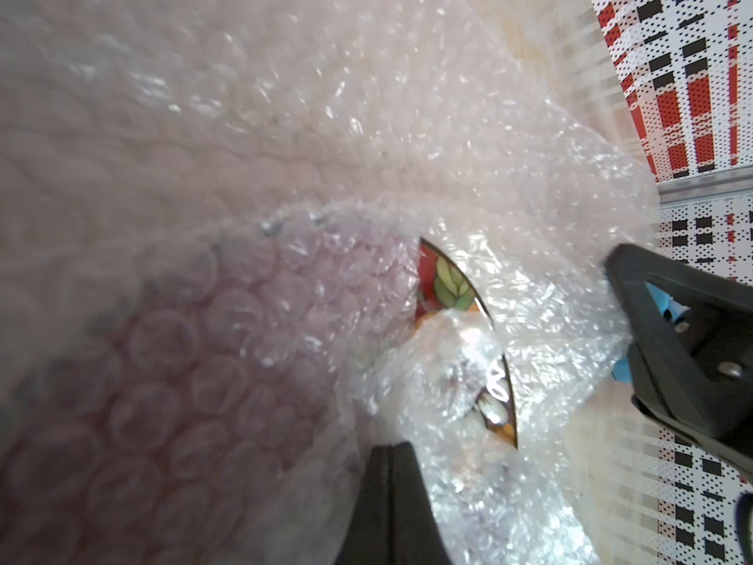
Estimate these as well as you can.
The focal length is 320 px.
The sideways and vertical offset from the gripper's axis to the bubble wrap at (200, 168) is 42 millimetres to the left and 77 millimetres up.
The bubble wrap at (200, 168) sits 89 millimetres from the gripper's fingertips.
